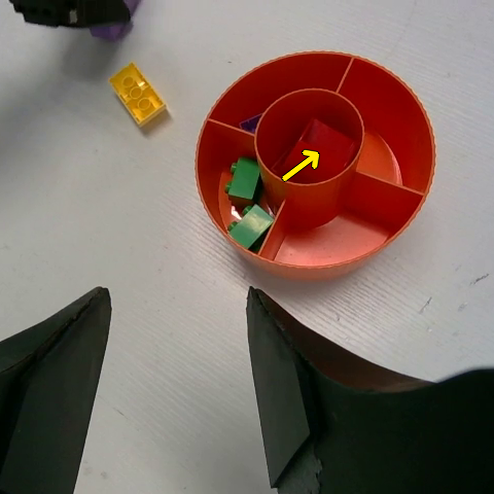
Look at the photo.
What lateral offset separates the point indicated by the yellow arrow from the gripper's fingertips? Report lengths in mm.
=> From here, 79 mm right.
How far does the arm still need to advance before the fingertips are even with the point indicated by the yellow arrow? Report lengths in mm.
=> Estimated 117 mm.
